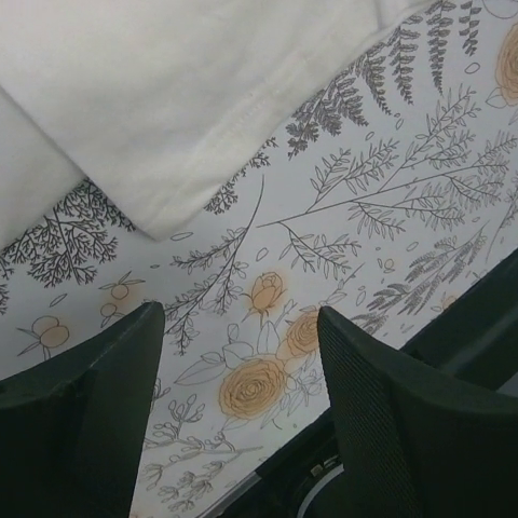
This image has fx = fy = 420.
(1) Suppose another picture is butted against this photo's left edge. Is the floral cloth at (441, 148) nearer that shared border than the opposite edge?
Solution: No
(2) Suppose I mirror this picture across its horizontal axis. Would the floral cloth at (441, 148) then appear on the left or right?
Solution: Right
